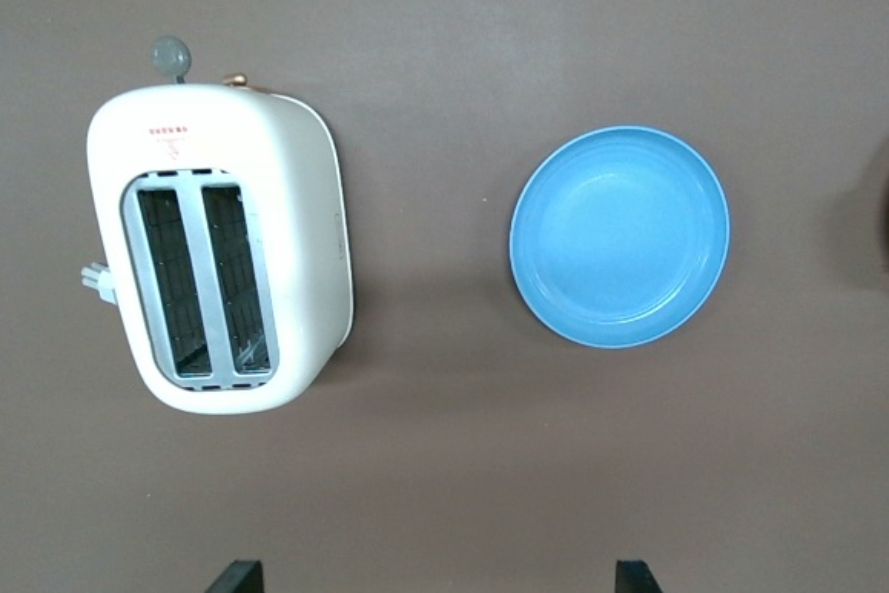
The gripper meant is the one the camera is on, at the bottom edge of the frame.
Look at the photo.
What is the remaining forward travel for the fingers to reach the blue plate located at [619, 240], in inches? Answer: 15.8 in
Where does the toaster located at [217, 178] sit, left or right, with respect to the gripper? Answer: left
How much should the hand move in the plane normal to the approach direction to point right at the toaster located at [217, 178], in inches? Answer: 6.2 in to the left, 5.9 in up
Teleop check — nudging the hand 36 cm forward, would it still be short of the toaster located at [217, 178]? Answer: no
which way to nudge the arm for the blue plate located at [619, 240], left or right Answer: right
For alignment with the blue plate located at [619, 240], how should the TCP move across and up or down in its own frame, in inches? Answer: 5.5 in to the right, 5.0 in up
